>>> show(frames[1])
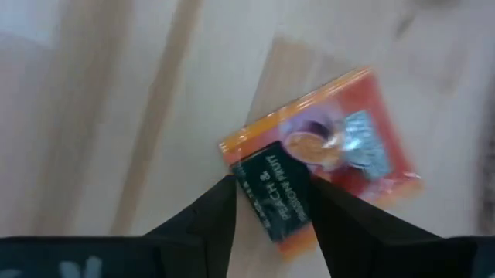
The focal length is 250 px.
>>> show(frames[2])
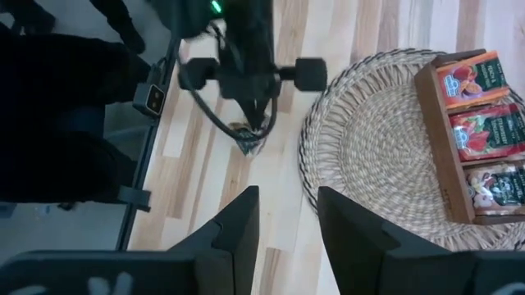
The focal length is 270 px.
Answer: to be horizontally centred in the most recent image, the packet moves left.
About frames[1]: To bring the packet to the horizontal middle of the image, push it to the left.
